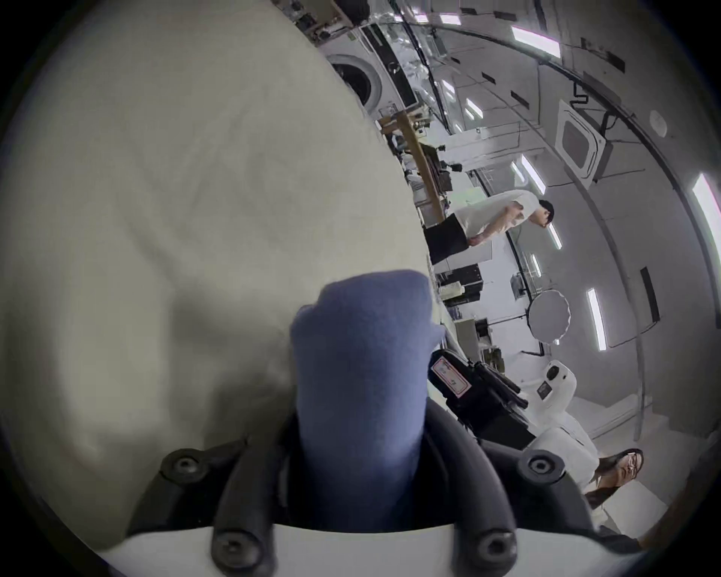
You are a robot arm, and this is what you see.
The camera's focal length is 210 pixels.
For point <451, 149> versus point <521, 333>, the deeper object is point <521, 333>.
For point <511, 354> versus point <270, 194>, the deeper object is point <511, 354>.
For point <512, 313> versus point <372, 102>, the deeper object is point <512, 313>.
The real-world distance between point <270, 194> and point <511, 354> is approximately 966 cm.
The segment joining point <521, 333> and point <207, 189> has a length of 964 cm.
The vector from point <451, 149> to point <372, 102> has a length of 573 cm.
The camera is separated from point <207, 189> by 8 cm.
